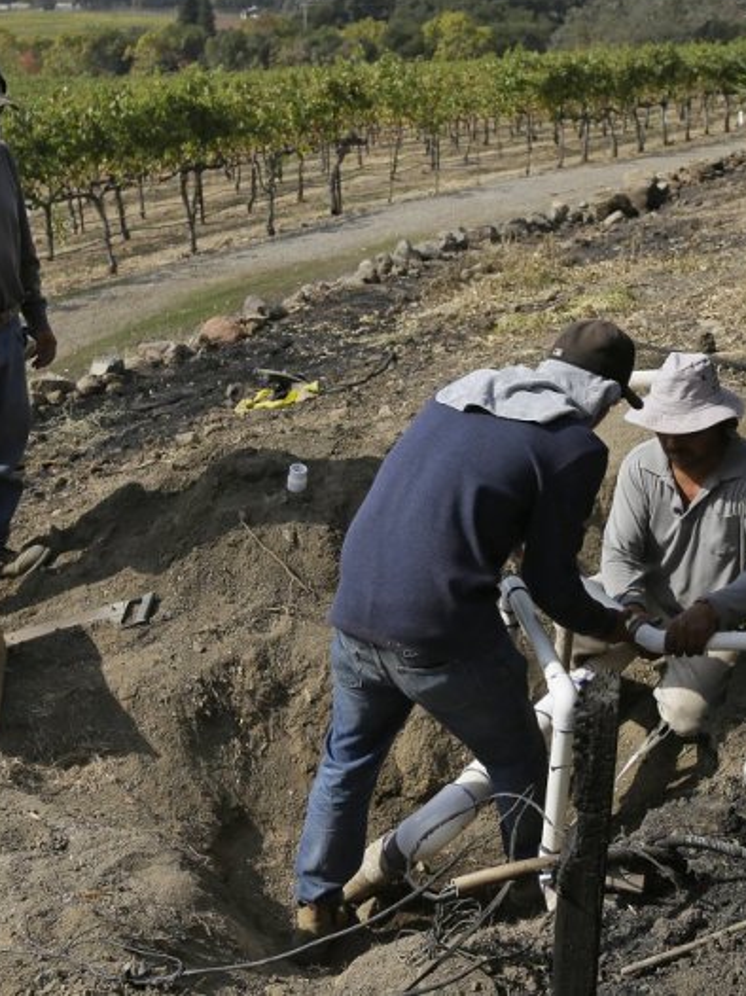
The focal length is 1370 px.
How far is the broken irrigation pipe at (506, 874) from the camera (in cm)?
348.0
